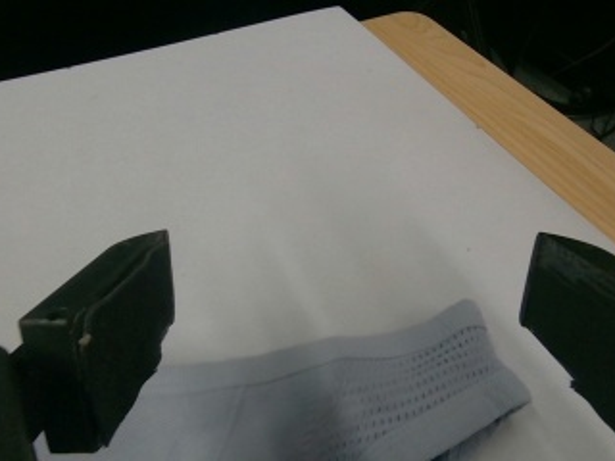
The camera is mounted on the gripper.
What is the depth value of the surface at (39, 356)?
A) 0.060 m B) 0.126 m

A

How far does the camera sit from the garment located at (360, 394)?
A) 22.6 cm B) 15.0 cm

B

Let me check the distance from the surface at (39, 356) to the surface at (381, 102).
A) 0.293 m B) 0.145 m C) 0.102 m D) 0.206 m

A

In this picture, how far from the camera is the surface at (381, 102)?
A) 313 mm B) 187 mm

A

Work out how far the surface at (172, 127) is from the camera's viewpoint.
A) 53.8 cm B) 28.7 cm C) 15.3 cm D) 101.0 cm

B

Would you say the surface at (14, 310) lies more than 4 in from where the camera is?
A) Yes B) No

A

